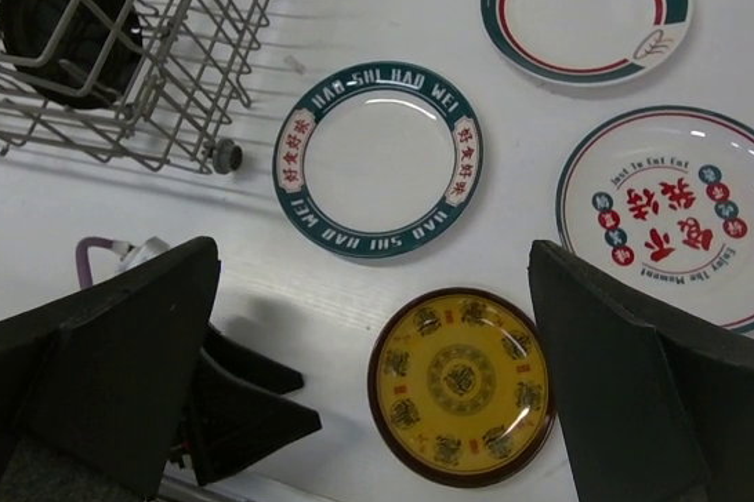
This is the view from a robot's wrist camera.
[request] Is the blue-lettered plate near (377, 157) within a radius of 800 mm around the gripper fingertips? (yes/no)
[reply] yes
